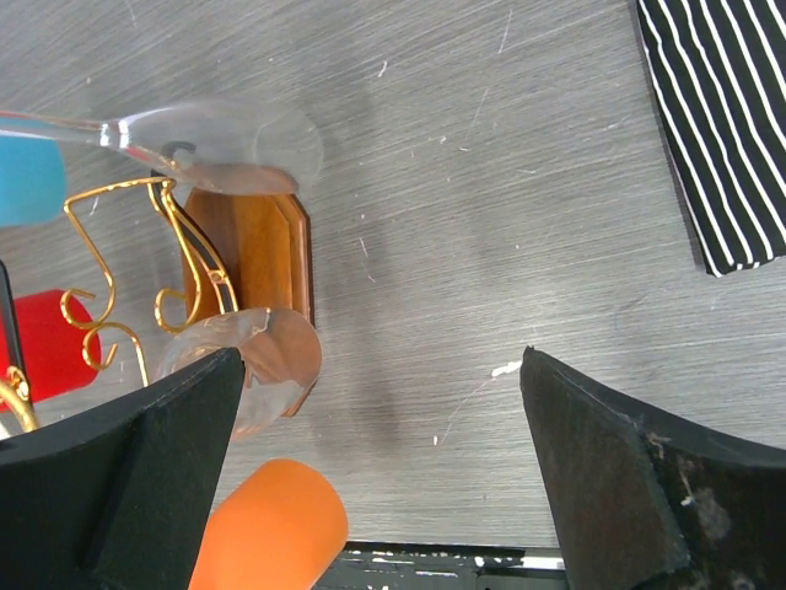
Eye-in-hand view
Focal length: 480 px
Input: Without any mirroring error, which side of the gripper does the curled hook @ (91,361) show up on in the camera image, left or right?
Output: Left
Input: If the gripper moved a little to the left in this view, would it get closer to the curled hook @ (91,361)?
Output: Yes
